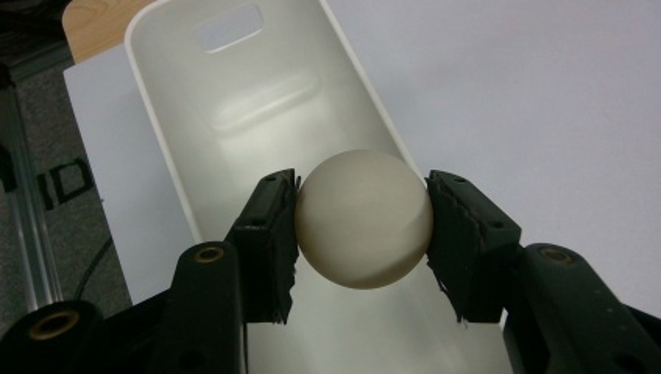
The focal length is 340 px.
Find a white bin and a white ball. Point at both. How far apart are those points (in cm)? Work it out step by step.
White bin: at (234, 109), depth ≈ 25.4 cm
White ball: at (364, 217), depth ≈ 9.1 cm
Difference across the image ≈ 10.5 cm
Depth difference = 25.4 - 9.1 = 16.3 cm
Total distance = √(difference across the image² + depth difference²) = √(10.5² + 16.3²) = 19.4 cm
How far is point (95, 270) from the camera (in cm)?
95.1
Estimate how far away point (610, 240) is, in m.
0.212
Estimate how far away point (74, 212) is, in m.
0.995
